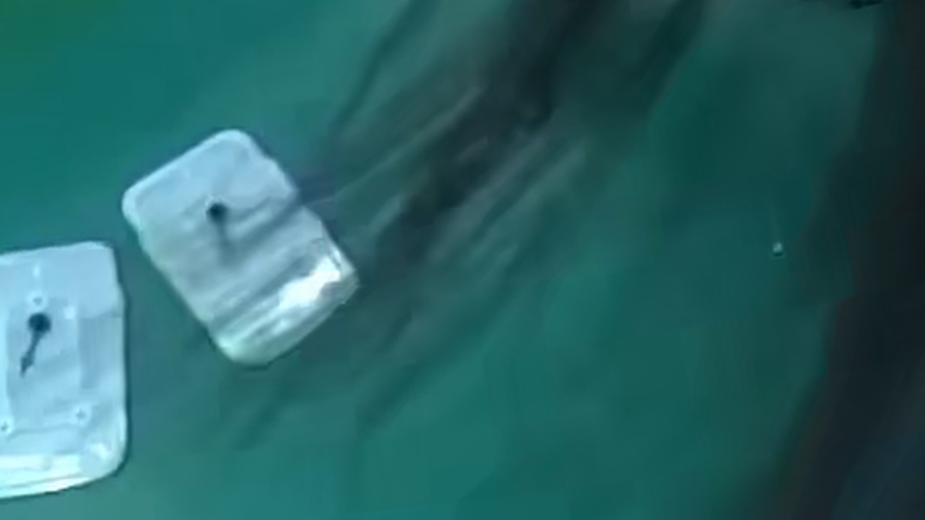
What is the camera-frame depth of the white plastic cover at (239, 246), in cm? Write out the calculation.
Edge pixels: (175, 158), (309, 335)
Actual size across the view ≈ 6.5 cm
Apparent size = sqrt((309 - 175)^2 + (335 - 158)^2) = 222 px
Focal length ≈ 1270 px
Distance = focal length * actual size / apparent size = 1270 * 6.5 / 222 = 37.2 cm
